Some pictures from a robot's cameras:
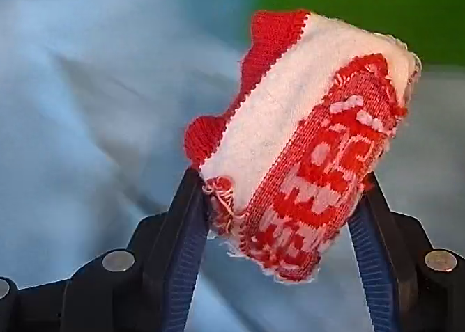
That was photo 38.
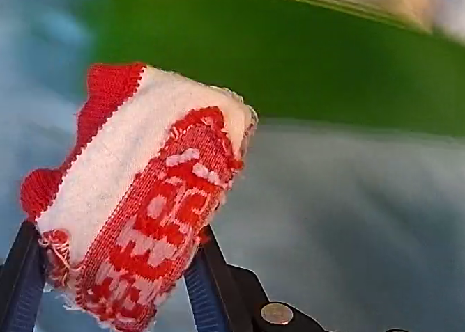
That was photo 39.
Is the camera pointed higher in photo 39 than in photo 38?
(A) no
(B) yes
B
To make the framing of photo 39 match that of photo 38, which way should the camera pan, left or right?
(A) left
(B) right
A
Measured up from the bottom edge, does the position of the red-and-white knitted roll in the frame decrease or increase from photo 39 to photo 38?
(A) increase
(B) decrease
A
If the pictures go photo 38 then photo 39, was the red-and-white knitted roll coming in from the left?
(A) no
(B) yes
A
